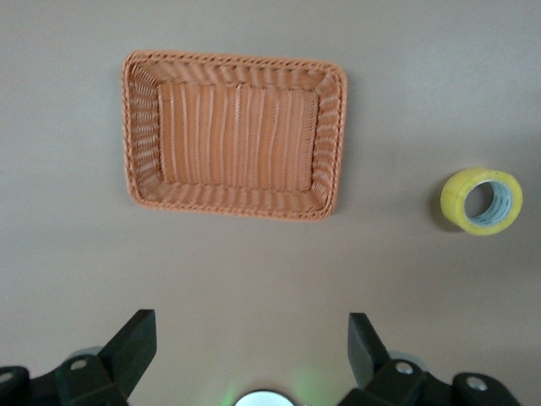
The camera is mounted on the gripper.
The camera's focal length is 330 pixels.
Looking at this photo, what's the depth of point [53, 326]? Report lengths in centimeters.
67.9

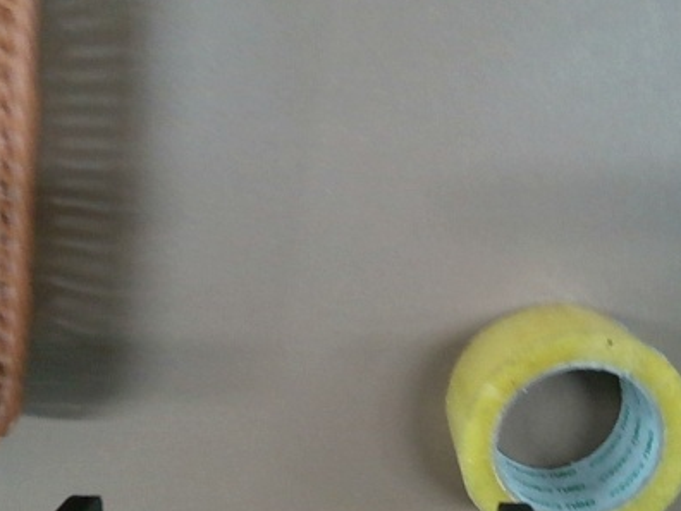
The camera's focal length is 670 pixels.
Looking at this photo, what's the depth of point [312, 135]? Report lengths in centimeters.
32.5

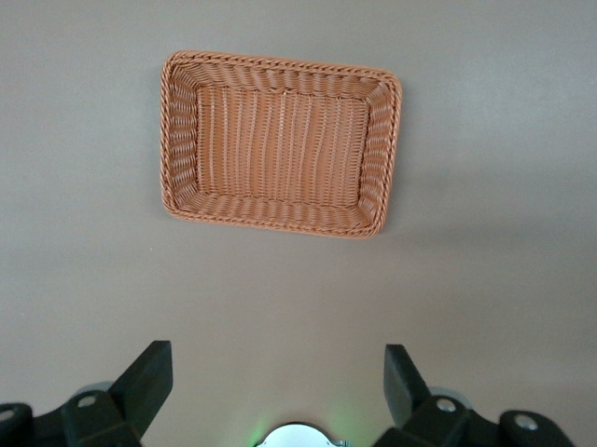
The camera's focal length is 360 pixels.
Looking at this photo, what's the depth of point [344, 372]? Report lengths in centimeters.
68.0

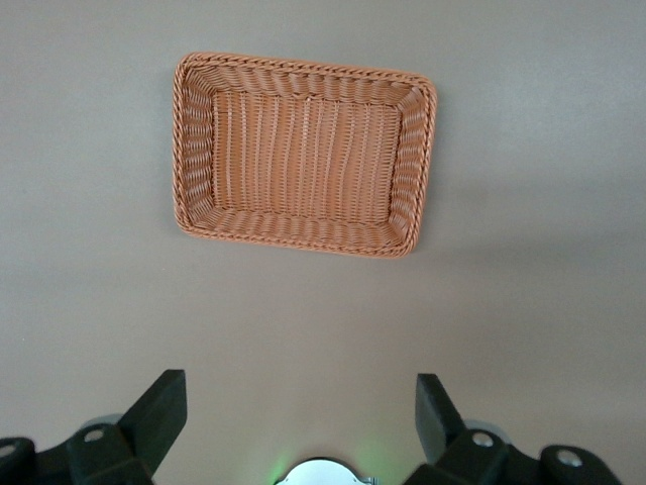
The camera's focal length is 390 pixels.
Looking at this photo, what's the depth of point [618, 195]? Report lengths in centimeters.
57.5

